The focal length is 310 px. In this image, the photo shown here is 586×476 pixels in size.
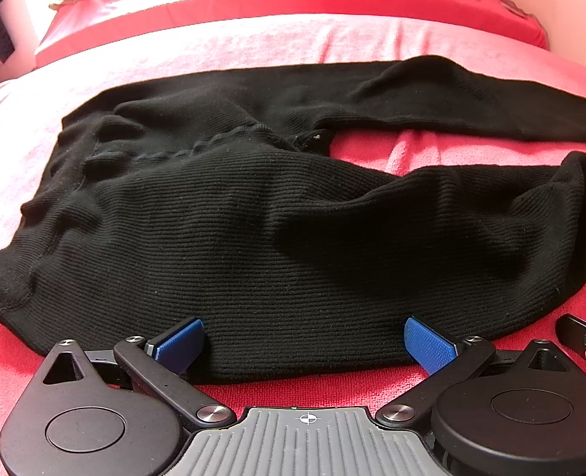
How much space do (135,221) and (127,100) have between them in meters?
0.184

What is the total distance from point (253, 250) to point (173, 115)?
6.63 inches

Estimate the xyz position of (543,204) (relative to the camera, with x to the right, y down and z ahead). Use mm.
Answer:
(173, -24, 166)

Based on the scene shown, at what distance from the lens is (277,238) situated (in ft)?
0.544

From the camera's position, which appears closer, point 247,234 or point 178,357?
point 178,357

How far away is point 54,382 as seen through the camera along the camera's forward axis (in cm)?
6.8

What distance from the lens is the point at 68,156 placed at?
23.5cm

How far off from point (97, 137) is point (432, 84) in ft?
1.081

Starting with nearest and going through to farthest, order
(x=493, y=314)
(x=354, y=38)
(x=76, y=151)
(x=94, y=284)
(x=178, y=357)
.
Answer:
(x=178, y=357) < (x=493, y=314) < (x=94, y=284) < (x=76, y=151) < (x=354, y=38)

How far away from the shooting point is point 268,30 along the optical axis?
37.7cm

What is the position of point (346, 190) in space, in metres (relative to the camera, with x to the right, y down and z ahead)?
(0.030, -0.026, 0.171)

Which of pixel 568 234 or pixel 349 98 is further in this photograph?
pixel 349 98

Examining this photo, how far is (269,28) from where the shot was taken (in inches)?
15.00

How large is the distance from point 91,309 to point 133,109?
0.668ft

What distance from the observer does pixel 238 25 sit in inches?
15.75

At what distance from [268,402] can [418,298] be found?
90mm

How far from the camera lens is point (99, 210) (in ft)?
0.648

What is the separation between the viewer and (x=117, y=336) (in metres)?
0.142

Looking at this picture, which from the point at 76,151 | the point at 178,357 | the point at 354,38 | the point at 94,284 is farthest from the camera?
the point at 354,38

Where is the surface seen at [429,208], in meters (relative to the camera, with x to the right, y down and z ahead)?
(0.074, -0.016, 0.159)

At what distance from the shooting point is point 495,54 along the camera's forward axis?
0.355m

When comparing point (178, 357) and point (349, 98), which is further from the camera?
point (349, 98)

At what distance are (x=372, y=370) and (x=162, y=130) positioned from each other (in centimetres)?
24.8
